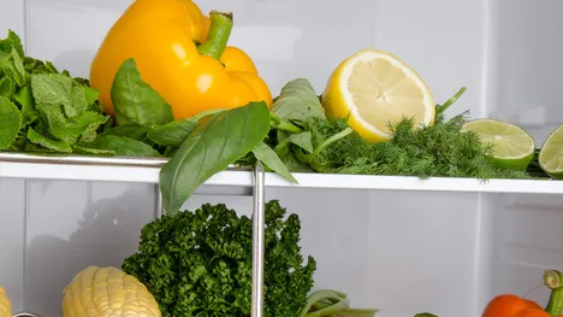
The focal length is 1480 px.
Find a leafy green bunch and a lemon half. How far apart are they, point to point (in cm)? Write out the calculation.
Leafy green bunch: pixel (221, 282), depth ≈ 86.6 cm
Lemon half: pixel (377, 94), depth ≈ 88.8 cm
Difference across the image ≈ 14.4 cm
Depth difference = 88.8 − 86.6 = 2.2 cm
Straight-line distance = √(difference across the image² + depth difference²) = √(14.4² + 2.2²) = 14.6 cm
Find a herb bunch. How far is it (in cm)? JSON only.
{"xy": [392, 152], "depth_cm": 83.2}
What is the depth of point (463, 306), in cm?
116.4
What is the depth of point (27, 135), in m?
0.795
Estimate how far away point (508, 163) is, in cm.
88.7
